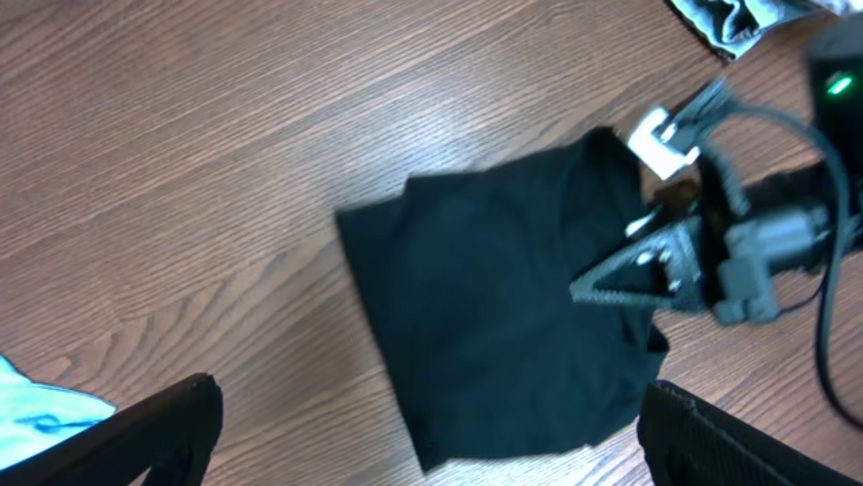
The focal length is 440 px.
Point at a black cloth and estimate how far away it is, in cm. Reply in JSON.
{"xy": [522, 369], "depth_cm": 37.4}
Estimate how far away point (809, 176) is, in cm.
25.3
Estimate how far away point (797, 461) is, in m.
0.06
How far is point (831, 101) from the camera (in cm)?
22.6
